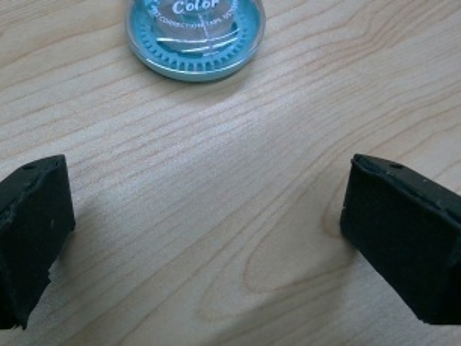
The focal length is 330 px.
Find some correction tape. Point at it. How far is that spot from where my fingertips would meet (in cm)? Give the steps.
Where the fingertips would meet: at (215, 187), depth ≈ 11.2 cm
Correction tape: at (195, 37), depth ≈ 11.4 cm
Ahead = object depth - fingertip depth = 11.4 - 11.2 = 0.2 cm
Right of the fingertips ≈ -0.7 cm
Down from the fingertips ≈ -5.2 cm
Distance = √(ahead² + right² + down²) = √(0.2² + (-0.7)² + (-5.2)²) = 5.3 cm
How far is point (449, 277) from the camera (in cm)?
6.1
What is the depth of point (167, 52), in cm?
12.2
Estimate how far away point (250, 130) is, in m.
0.116
